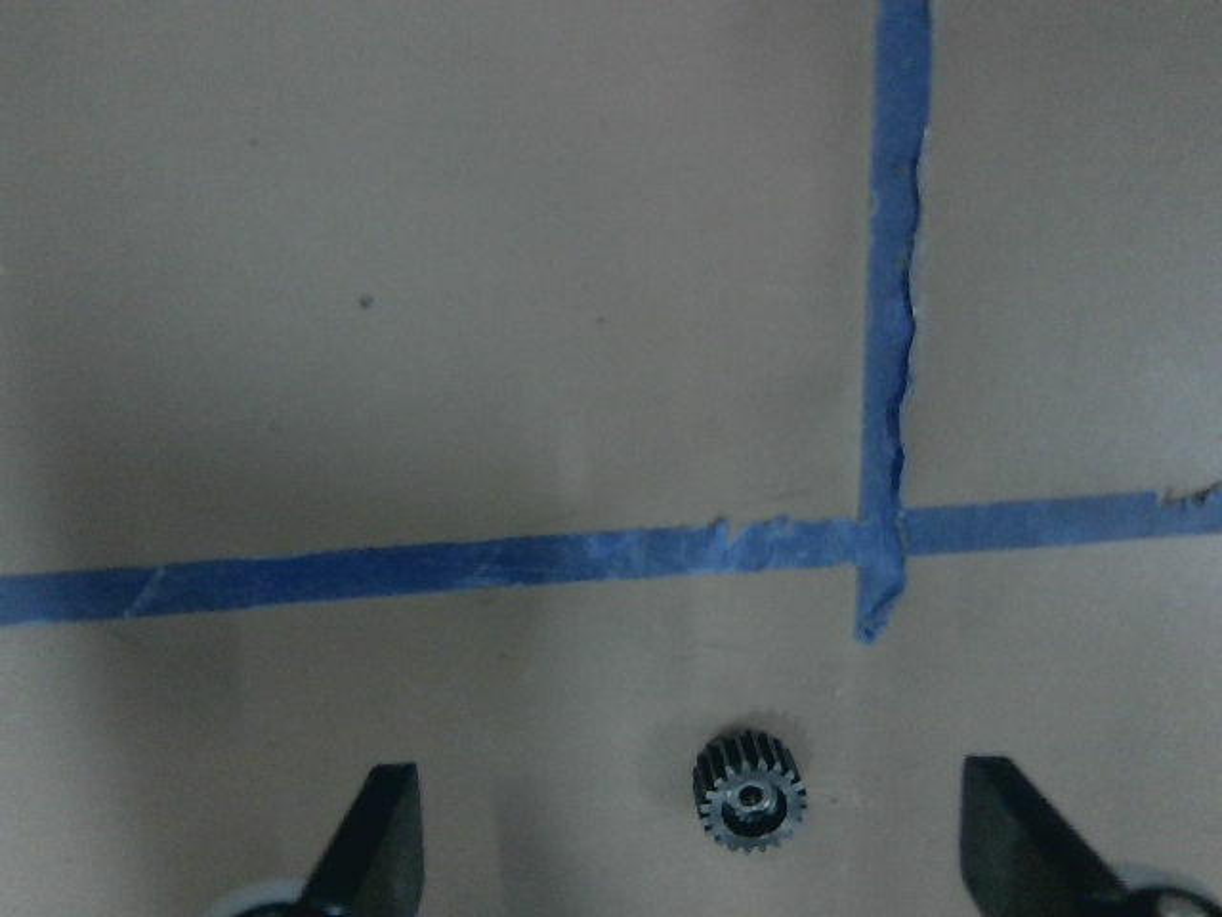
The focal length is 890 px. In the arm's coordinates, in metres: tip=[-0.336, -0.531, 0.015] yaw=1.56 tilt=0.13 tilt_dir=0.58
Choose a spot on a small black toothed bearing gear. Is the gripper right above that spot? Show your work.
Small black toothed bearing gear: pixel (749, 788)
Spot straight below the gripper: (670, 723)
Gap right in the picture ~ 0.015 m
Gap up in the picture ~ -0.013 m
Picture right, in the arm's axes = (cos(yaw), sin(yaw)) = (cos(1.56), sin(1.56)) = (0.011, 1.000)
Picture up, in the arm's axes = (-sin(yaw), cos(yaw)) = (-1.000, 0.011)
Move = gap right * picture right + gap up * picture up = 0.015 * (0.011, 1.000) + (-0.013) * (-1.000, 0.011) = (0.013, 0.015) m
New position = tip + move = (-0.336, -0.531) + (0.013, 0.015) = (-0.323, -0.516) m
Length of the move = sqrt(0.013**2 + 0.015**2) = 0.01985 m
Lined up (within 0.02 m)? 0.01985 < 0.02, so yes
